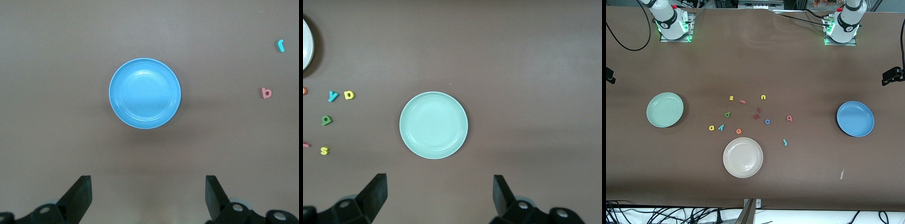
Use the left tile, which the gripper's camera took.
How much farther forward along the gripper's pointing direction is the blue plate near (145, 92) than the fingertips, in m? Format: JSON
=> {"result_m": 0.388}
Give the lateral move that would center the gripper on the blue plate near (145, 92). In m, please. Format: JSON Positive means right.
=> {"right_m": -0.035}
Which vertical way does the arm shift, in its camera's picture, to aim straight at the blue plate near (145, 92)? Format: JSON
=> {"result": "up"}
